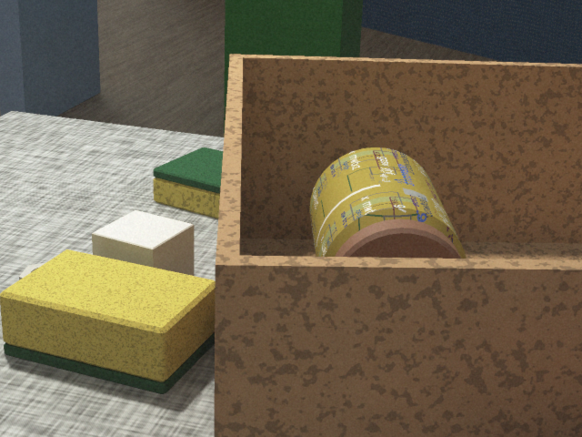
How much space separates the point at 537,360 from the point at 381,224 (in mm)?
153

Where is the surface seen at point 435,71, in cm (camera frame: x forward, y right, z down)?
(61.4, 8.7, -8.9)

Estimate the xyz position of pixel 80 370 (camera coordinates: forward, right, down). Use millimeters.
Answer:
(496, -102, 74)

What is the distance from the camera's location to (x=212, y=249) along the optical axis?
64.0 centimetres

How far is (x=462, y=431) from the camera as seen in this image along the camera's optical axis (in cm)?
36.5

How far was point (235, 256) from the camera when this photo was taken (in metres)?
0.34

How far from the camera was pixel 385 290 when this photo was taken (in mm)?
342

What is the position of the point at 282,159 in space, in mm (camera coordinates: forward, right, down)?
(631, -5, -36)

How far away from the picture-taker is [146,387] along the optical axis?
0.48 meters

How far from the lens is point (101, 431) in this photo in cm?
45.4

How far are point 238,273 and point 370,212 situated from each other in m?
0.18

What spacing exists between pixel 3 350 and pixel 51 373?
1.38 inches

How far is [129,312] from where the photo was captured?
19.03 inches

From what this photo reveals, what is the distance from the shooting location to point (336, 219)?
0.52 meters

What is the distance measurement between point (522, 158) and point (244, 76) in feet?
0.60

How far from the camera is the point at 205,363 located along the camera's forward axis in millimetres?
511

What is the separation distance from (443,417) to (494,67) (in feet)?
1.01

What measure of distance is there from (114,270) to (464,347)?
23.1 centimetres
